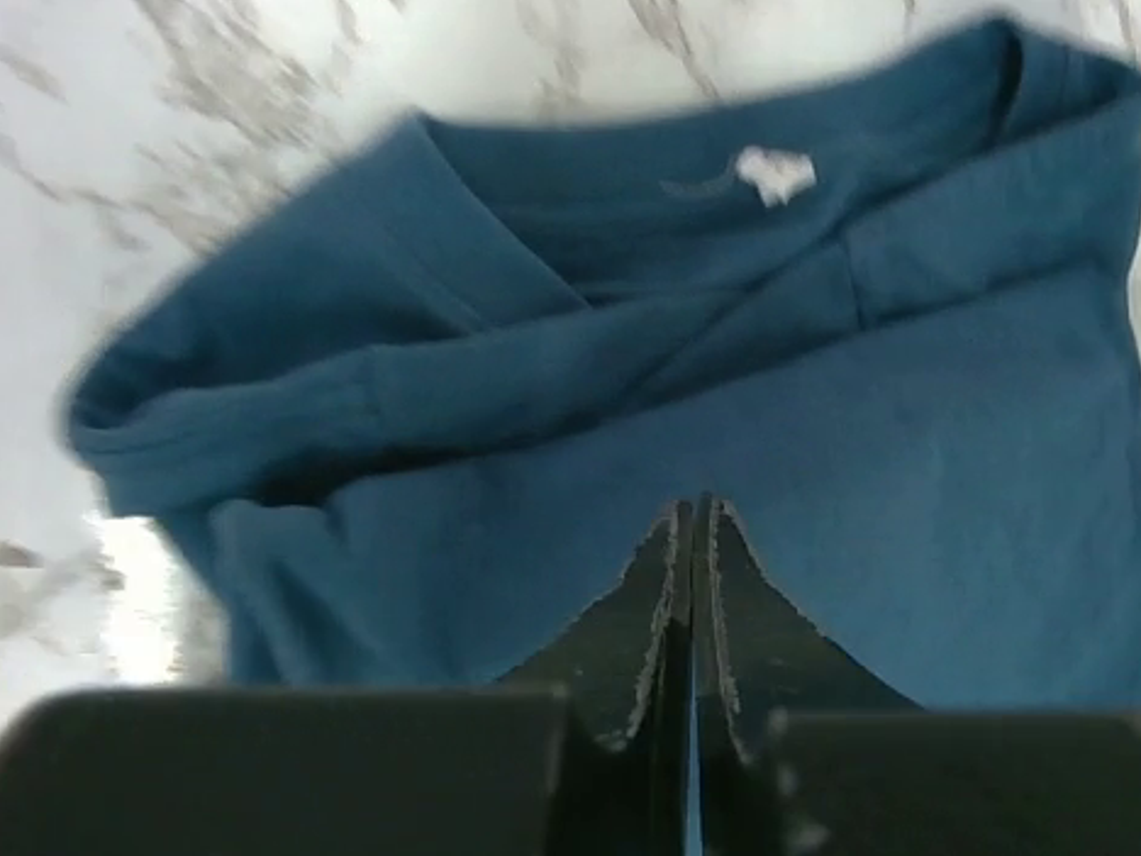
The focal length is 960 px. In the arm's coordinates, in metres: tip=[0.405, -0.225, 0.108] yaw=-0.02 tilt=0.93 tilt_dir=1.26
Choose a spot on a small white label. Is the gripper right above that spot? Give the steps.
Small white label: pixel (778, 171)
Where the gripper would land: (590, 489)
Offset right in the picture ≈ 0.049 m
Offset up in the picture ≈ 0.076 m
Picture right, in the arm's axes = (cos(yaw), sin(yaw)) = (cos(-0.02), sin(-0.02)) = (1.000, -0.020)
Picture up, in the arm's axes = (-sin(yaw), cos(yaw)) = (0.020, 1.000)
Move = offset right × picture right + offset up × picture up = 0.049 × (1.000, -0.020) + 0.076 × (0.020, 1.000) = (0.051, 0.075) m
New position = tip + move = (0.405, -0.225) + (0.051, 0.075) = (0.456, -0.150) m
Distance to move = √(0.051² + 0.075²) = 0.091 m
Lined up (within 0.02 m)? 0.091 ≥ 0.02, so no
